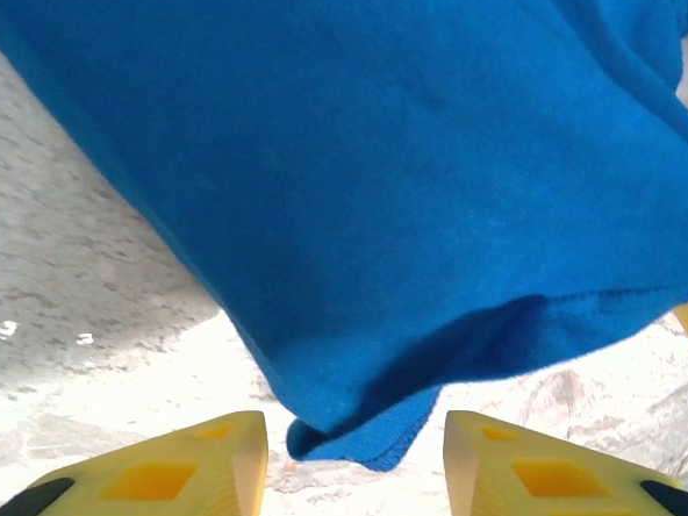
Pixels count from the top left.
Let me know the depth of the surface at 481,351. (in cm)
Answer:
Around 13.2 cm.
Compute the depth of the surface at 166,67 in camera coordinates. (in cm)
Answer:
Estimated at 9.5 cm.
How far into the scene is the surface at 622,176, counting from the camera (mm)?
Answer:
Maybe 135 mm.
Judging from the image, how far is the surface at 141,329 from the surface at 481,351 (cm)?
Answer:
Best guess: 9.3 cm.
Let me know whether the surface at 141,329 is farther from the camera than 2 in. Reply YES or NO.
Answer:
YES.
